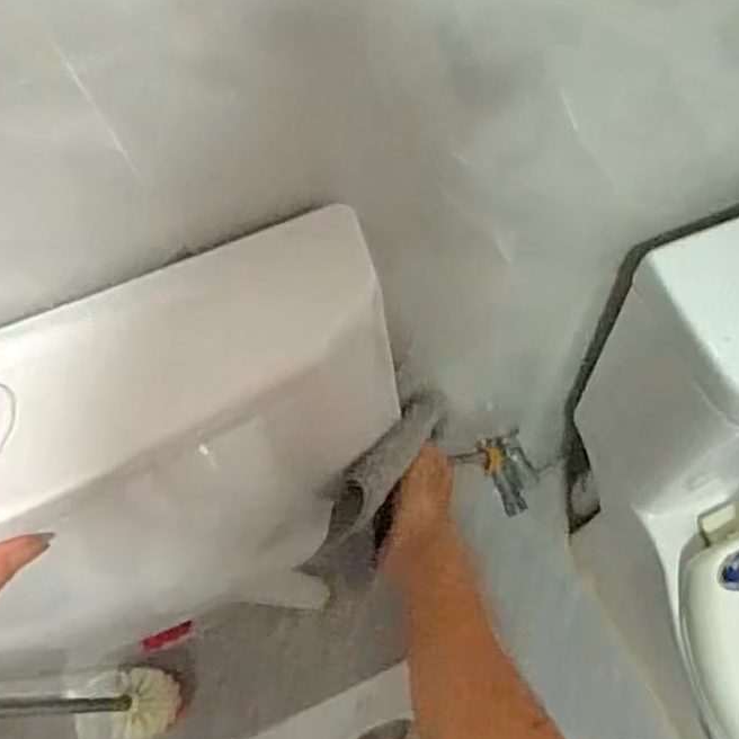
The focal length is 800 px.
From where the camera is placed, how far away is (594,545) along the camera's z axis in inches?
45.07

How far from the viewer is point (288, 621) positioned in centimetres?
117.6

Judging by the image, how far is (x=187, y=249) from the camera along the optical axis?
1.225ft

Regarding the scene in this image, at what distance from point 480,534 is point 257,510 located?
342 mm

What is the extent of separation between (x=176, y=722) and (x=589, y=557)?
2.028 ft

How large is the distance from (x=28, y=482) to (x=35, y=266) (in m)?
0.089

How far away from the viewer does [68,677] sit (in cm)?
112.4

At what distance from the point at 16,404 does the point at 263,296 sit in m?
0.109

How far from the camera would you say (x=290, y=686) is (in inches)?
45.70

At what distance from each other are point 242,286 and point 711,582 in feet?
1.931

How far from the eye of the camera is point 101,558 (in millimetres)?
1114

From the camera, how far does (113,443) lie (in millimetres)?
353

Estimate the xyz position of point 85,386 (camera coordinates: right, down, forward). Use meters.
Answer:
(-0.116, 0.008, 0.361)

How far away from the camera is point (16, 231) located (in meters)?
0.335

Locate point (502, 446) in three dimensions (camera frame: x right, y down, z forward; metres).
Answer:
(0.161, 0.092, 0.924)

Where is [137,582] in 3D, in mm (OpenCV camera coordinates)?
(-302, 289, 1137)

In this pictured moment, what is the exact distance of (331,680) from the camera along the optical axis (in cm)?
116.1

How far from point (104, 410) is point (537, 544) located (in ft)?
3.127
